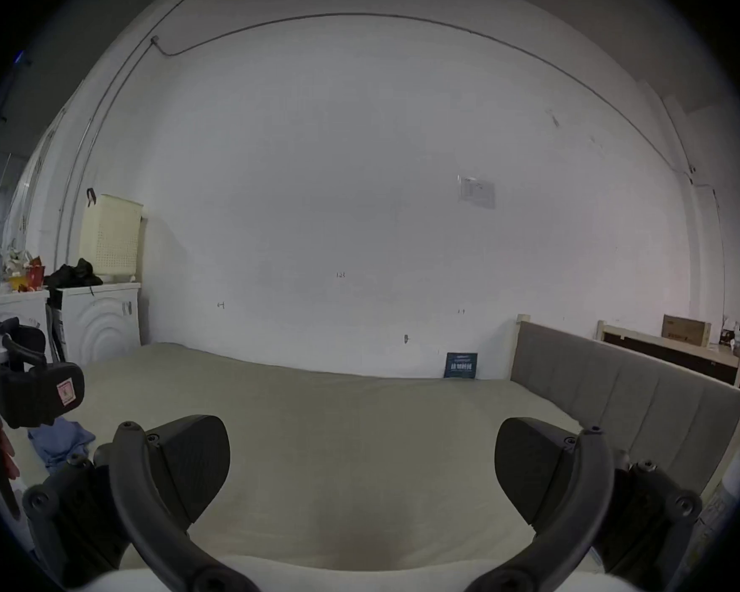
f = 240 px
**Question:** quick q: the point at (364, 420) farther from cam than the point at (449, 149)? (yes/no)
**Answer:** no

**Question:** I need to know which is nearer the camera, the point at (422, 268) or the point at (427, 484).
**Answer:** the point at (427, 484)

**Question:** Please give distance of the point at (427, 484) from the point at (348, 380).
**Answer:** 64.9 cm

